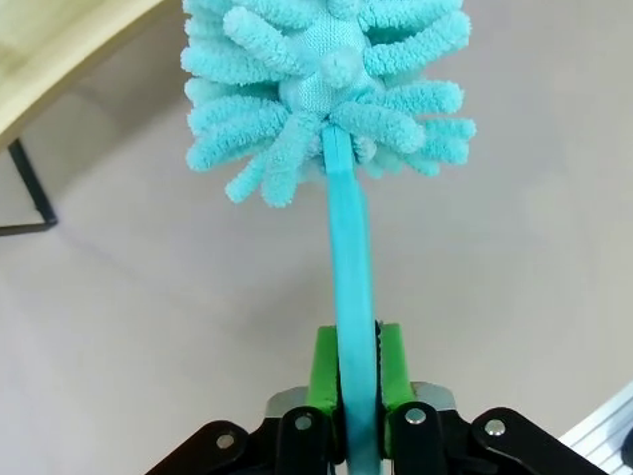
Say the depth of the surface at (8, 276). 34.0 cm
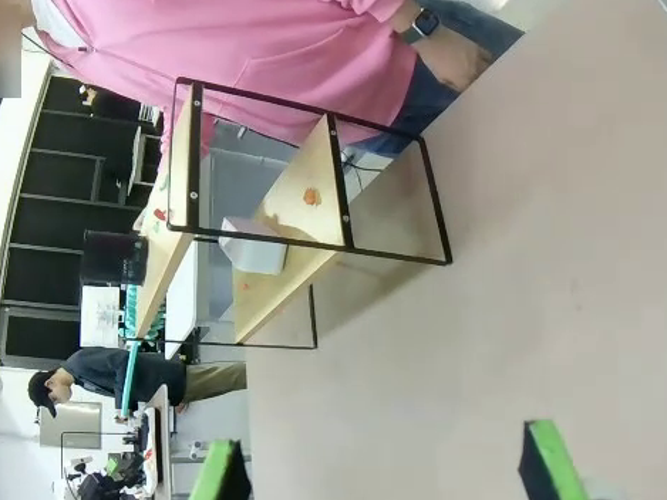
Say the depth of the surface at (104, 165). 449.6 cm
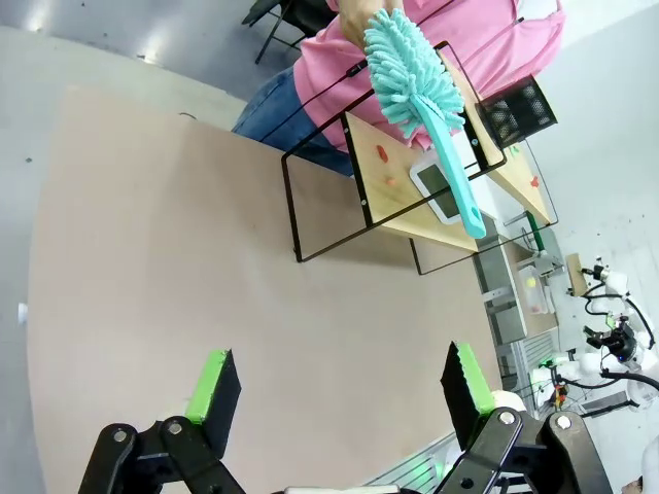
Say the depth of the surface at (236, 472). 40.4 cm
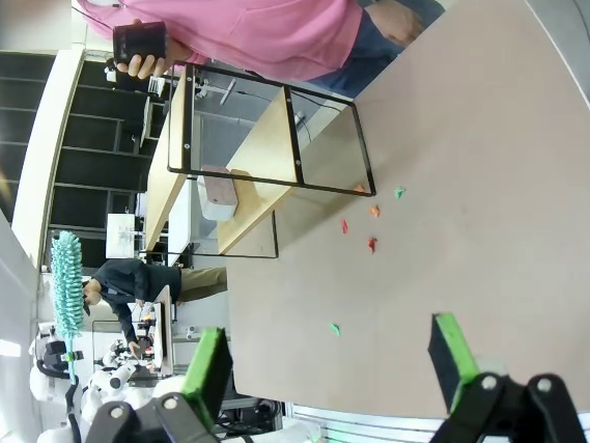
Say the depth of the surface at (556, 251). 35.5 cm
